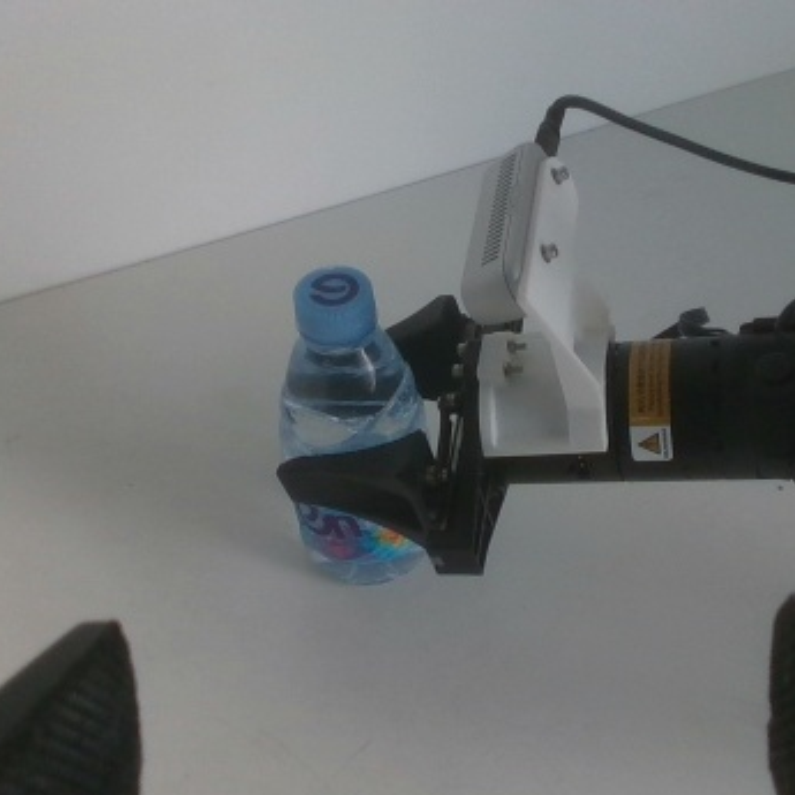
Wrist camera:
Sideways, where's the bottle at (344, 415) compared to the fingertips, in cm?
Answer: 3.8 centimetres to the left
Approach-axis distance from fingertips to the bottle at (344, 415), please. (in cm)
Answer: Around 29.0 centimetres
